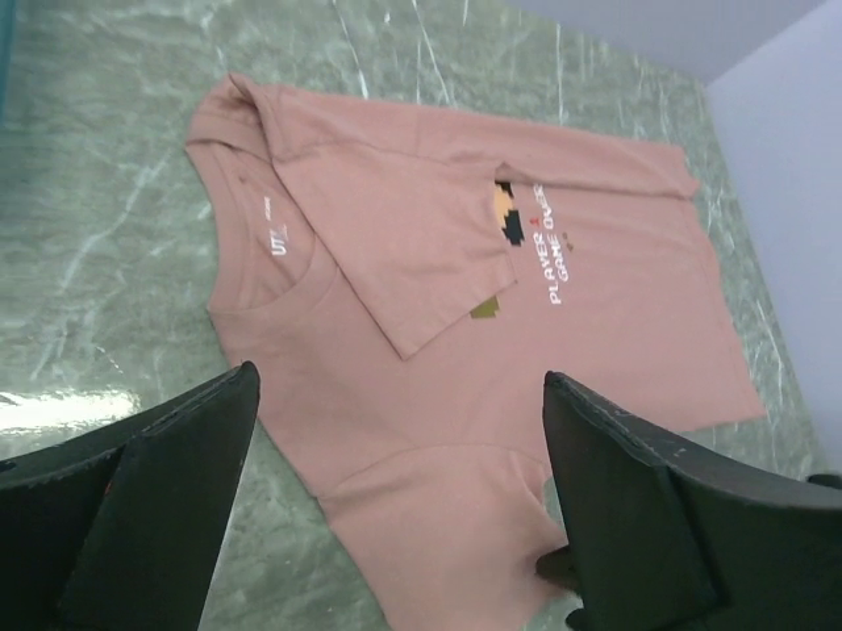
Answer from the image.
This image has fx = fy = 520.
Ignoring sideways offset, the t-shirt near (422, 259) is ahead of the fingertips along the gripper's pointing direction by 9.9 inches.
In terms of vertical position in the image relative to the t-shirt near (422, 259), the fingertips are further down.
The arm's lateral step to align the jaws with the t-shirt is 0.2 inches right.
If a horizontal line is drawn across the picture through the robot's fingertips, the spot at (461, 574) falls below it.
